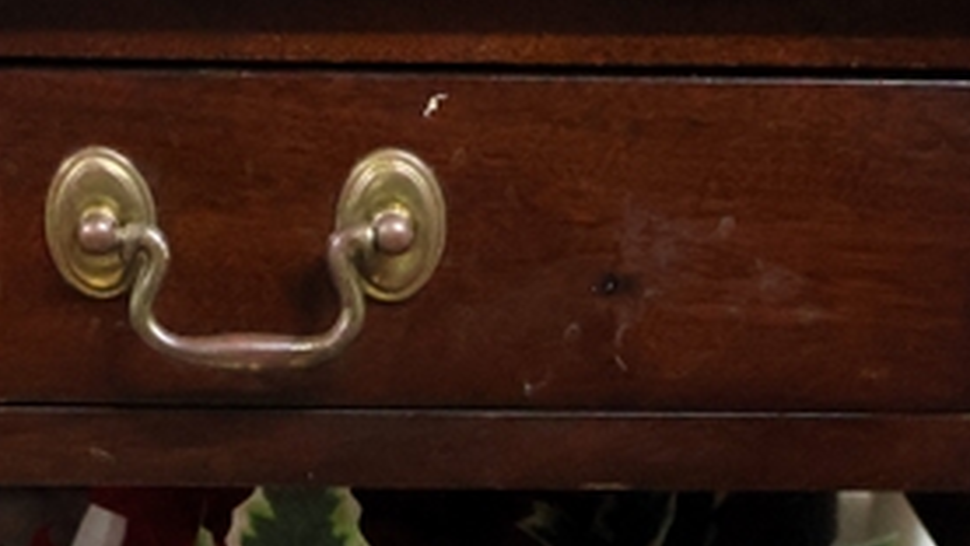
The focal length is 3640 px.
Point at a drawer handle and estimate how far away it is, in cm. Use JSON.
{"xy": [141, 257], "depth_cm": 100.5}
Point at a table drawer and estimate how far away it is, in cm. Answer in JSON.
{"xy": [243, 208], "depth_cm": 100.5}
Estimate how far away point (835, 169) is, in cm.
100.4
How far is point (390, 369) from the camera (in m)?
1.023
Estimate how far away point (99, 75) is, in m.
0.993
